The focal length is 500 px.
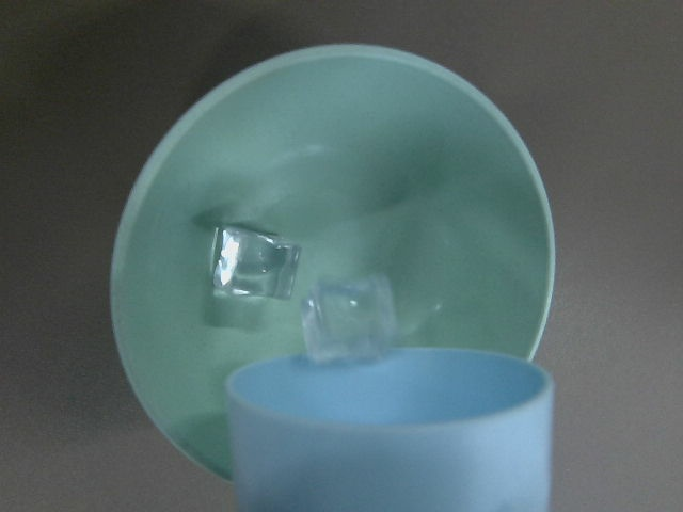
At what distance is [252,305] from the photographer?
19.6 cm

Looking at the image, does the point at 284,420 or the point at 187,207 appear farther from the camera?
the point at 187,207

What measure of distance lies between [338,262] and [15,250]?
0.116 meters

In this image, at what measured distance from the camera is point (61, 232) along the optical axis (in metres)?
0.173

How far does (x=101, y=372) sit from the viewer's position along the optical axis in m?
0.184

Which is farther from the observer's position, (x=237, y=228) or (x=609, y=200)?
(x=609, y=200)

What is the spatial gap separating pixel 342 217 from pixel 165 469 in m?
0.123

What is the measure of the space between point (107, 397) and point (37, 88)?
112mm

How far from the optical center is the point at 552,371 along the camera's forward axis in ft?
0.804

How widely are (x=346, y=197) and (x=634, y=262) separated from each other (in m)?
0.157

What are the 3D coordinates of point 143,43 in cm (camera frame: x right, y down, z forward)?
(-6.9, -7.5, 17.1)

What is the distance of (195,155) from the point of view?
0.174m

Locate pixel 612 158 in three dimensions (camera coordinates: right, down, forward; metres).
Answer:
(0.129, -0.048, 0.236)

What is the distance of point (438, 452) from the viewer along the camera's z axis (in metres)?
0.125

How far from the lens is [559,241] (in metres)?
0.234

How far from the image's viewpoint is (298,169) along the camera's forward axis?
192mm

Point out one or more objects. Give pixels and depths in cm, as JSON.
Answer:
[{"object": "bowl", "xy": [352, 160], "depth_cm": 19.5}, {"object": "cup", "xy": [388, 428], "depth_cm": 12.1}]

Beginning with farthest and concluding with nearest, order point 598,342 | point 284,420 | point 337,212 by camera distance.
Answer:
point 598,342
point 337,212
point 284,420
